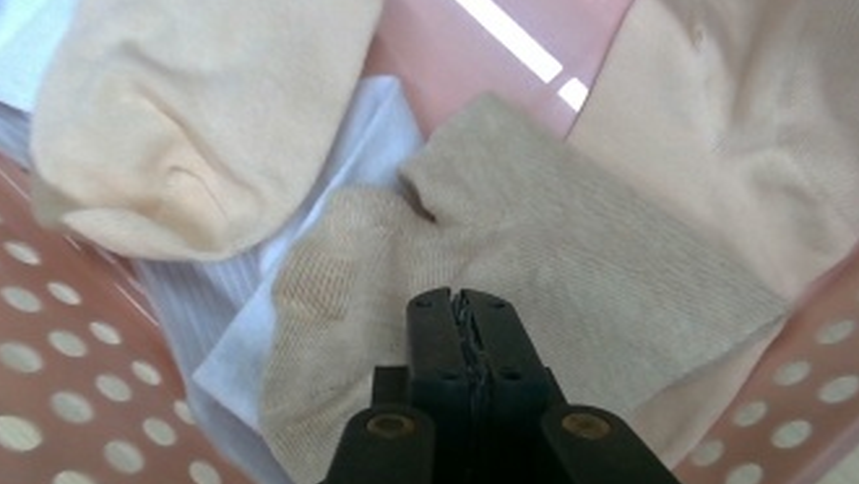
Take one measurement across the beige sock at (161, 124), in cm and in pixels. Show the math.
Real span ≈ 7.9 cm
Edge pixels: (35, 124), (337, 124)
Span in the image = 337 - 35 = 302 px
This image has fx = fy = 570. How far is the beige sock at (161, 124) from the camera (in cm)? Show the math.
Depth = focal length · real span / span in the image = 570 · 7.9 / 302 = 14.9 cm
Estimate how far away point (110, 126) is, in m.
0.143
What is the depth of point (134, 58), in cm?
14.4
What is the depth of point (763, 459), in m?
0.133
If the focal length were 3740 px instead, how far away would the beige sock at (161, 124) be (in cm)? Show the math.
Depth = focal length · real span / span in the image = 3740 · 7.9 / 302 = 97.8 cm
